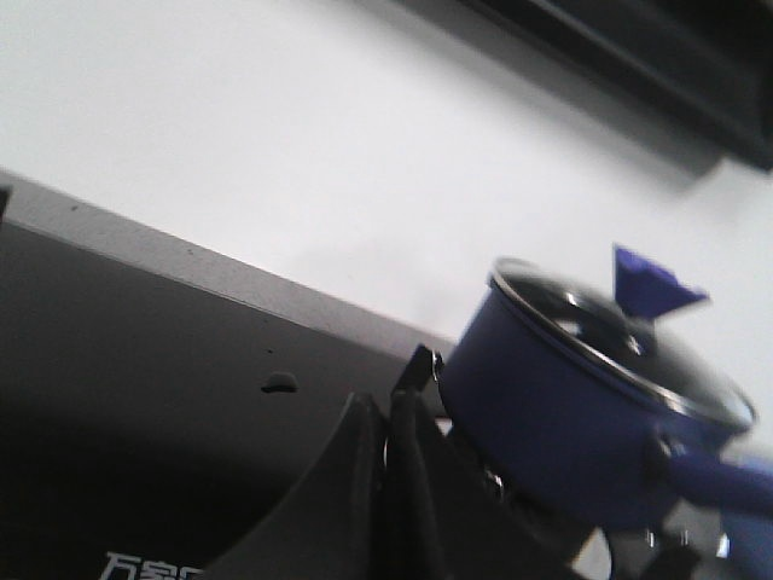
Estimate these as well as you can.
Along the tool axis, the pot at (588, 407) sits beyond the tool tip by 153 mm.
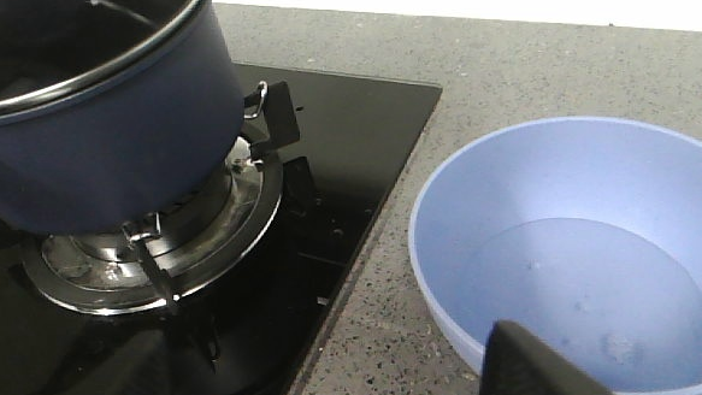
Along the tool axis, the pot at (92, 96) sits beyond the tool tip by 157 mm.
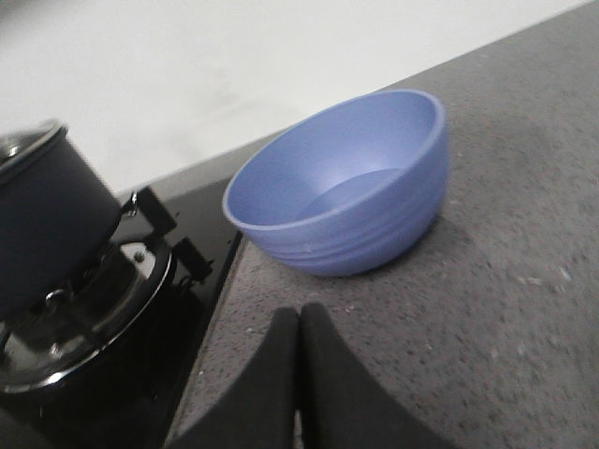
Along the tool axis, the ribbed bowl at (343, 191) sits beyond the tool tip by 234 mm.
